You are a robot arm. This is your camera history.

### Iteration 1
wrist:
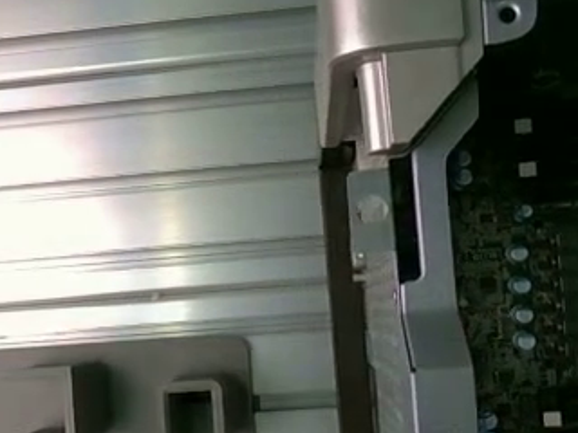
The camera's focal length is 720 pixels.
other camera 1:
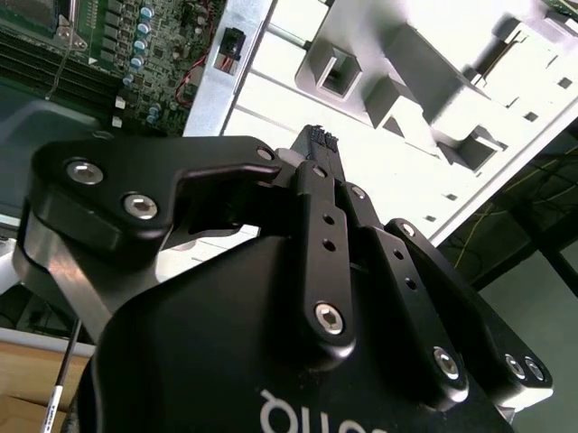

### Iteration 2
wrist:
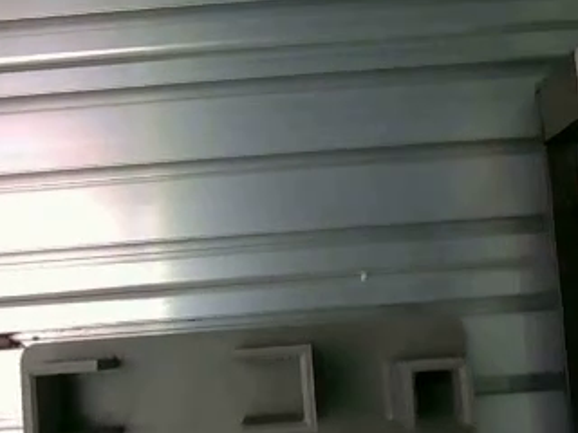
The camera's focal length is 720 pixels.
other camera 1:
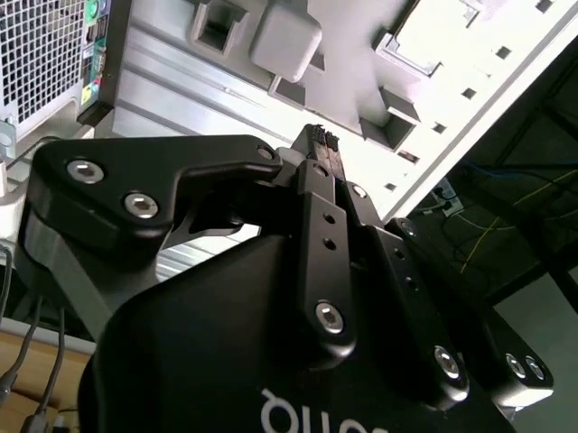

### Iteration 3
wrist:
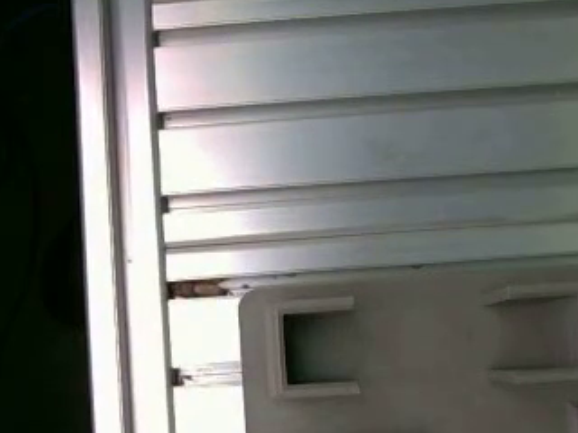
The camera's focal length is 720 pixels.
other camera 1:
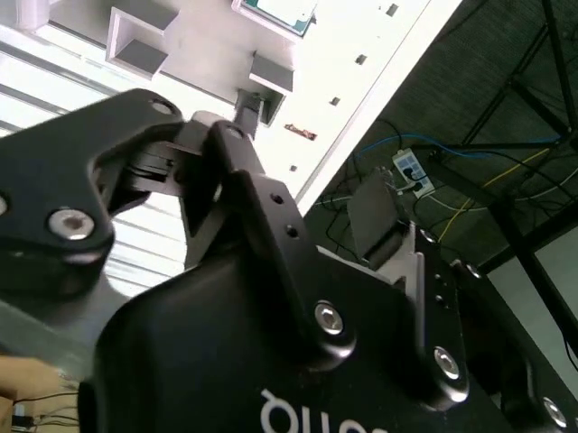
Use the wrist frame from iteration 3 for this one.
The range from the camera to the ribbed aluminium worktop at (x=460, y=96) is 0.342 metres.
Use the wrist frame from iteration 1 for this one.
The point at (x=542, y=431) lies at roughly 0.329 metres from the camera.
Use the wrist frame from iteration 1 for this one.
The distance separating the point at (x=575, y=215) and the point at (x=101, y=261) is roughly 0.236 metres.
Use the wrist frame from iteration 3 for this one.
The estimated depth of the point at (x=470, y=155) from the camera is 0.337 metres.
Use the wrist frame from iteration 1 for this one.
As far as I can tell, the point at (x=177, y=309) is 0.366 metres from the camera.
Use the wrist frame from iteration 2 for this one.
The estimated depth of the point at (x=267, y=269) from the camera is 0.356 metres.
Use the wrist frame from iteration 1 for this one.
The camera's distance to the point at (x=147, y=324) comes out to 0.365 metres.
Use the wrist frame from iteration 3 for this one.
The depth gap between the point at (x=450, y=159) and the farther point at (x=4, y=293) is 0.776 metres.
